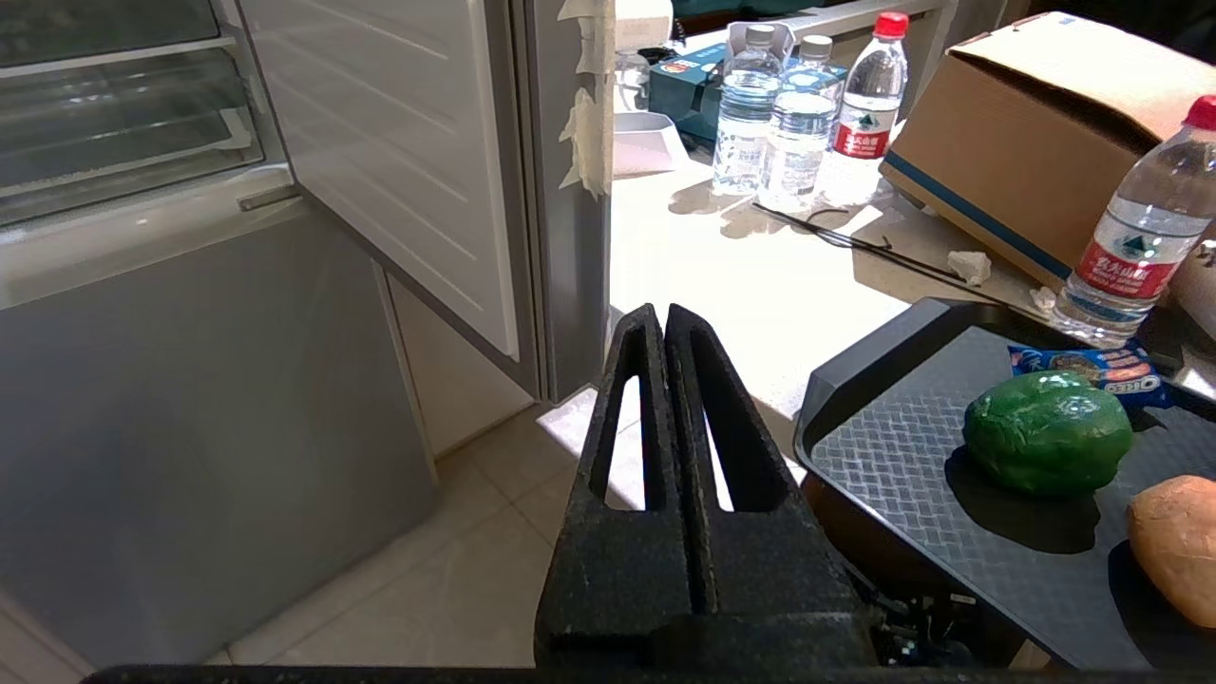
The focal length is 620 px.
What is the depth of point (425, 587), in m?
1.26
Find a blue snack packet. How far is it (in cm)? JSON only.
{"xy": [1083, 365], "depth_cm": 47.9}
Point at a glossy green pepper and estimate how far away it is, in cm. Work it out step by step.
Position in the image: (1046, 432)
Endpoints: (1048, 370), (1048, 496)
Size in the image = 496 - 370 = 126 px
True size: about 8.7 cm
Depth = focal length * true size / size in the image = 620 * 8.7 / 126 = 42.8 cm
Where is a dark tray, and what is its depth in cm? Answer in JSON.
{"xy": [883, 457], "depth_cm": 44.7}
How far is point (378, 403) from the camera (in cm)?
110.2
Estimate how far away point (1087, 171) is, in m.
0.54
